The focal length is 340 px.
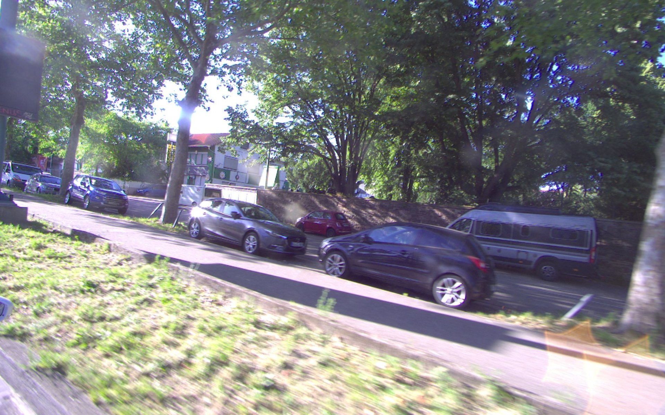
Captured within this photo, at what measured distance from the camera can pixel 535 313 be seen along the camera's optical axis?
7096mm

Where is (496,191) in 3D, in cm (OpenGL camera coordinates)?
(944, 143, -1988)

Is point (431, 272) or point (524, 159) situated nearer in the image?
point (431, 272)

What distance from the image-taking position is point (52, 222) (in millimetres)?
8362

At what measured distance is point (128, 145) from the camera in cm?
4077

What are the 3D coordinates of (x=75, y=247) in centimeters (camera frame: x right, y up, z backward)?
(-486, -56, -643)

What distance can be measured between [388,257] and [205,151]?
132 ft

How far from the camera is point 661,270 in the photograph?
15.8 ft

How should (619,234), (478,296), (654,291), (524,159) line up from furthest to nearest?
(524,159) → (619,234) → (478,296) → (654,291)

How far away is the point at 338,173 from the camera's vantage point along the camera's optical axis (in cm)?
2418

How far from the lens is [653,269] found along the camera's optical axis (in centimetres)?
488

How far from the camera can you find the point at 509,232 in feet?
45.5

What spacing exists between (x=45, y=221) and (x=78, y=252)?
3898 millimetres

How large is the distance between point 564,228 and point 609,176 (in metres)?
4.72

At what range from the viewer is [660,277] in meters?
4.81

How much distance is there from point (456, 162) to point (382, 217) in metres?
5.10

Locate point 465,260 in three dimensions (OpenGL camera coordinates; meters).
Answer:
(2.39, -0.76, -6.20)

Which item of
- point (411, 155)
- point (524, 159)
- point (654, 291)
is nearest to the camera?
point (654, 291)

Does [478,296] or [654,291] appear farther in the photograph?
[478,296]

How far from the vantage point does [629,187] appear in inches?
631

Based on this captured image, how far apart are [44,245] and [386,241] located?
6.40 meters

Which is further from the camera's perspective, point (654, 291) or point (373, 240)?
point (373, 240)

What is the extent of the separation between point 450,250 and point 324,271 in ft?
10.6
